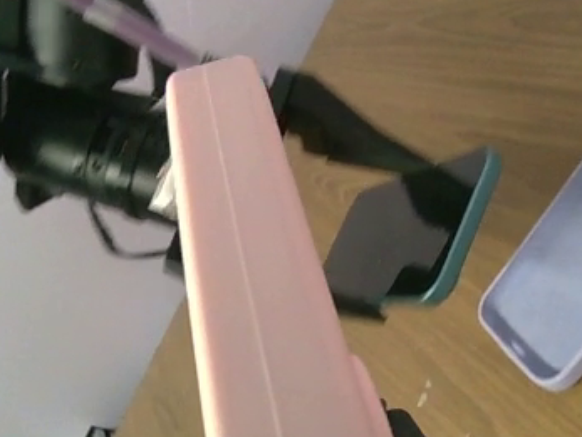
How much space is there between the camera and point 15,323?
30.95 inches

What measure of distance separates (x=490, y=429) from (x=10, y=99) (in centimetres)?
29.3

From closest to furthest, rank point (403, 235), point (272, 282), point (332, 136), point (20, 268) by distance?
point (272, 282) < point (403, 235) < point (332, 136) < point (20, 268)

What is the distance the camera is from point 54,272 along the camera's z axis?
30.92 inches

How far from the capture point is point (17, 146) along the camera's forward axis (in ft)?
1.073

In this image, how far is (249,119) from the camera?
0.073 m

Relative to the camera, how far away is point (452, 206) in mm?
260

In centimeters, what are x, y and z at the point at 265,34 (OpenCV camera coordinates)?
(-2.9, -22.4, 80.2)

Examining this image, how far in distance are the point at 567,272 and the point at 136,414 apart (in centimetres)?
57.5

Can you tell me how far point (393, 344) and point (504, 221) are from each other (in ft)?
0.361

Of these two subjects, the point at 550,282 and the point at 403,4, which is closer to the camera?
the point at 550,282

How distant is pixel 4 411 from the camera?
81.2cm

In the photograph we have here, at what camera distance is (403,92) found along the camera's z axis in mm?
549

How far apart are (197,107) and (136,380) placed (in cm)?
83.5

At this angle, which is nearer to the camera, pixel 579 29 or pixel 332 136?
pixel 332 136

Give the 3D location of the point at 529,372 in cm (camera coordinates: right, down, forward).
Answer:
(11.9, 7.7, 31.7)

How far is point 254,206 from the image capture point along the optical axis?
0.207 feet

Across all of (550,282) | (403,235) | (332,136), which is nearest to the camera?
(403,235)

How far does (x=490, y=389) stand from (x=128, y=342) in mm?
585

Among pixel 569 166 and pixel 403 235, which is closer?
pixel 403 235

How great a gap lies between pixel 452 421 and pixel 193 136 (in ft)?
1.077

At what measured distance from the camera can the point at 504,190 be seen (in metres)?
0.399

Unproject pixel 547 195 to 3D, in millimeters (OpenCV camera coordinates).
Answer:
(147, -14, 366)
